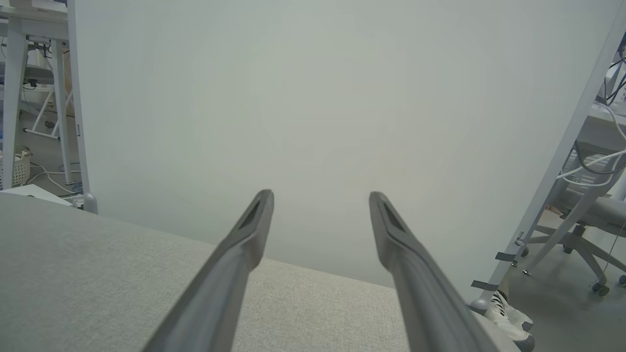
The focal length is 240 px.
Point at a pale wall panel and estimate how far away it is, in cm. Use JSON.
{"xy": [313, 97], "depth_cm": 53.0}
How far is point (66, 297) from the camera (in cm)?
27.1
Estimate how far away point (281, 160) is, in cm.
58.4
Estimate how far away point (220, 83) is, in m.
0.559
